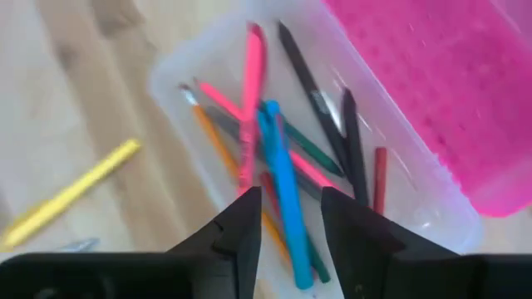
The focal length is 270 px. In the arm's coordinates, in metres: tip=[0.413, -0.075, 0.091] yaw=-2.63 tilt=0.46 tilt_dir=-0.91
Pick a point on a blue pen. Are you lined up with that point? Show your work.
Blue pen: pixel (286, 183)
Spot straight below the gripper: (290, 189)
Gap right in the image ≈ -0.003 m
Gap up in the image ≈ 0.004 m
Image right, in the arm's axes = (cos(yaw), sin(yaw)) = (cos(-2.63), sin(-2.63)) = (-0.872, -0.490)
Image up, in the arm's axes = (-sin(yaw), cos(yaw)) = (0.490, -0.872)
Move = gap right × image right + gap up × image up = -0.003 × (-0.872, -0.490) + 0.004 × (0.490, -0.872) = (0.005, -0.002) m
New position = tip + move = (0.413, -0.075) + (0.005, -0.002) = (0.418, -0.077) m
Length of the move = √(0.005² + (-0.002)²) = 0.005 m
Lined up (within 0.02 m)? 0.005 < 0.02, so yes
